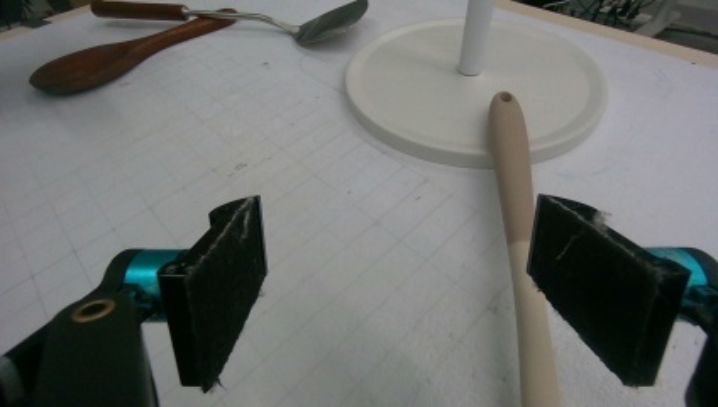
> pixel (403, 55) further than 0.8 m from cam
no
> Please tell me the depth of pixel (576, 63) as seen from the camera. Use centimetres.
30.1 cm
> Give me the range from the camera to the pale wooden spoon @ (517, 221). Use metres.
0.186 m
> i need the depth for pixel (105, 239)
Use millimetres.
227 mm
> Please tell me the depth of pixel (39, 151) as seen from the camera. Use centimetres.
29.0 cm
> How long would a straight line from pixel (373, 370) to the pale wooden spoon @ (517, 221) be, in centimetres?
10.1 cm
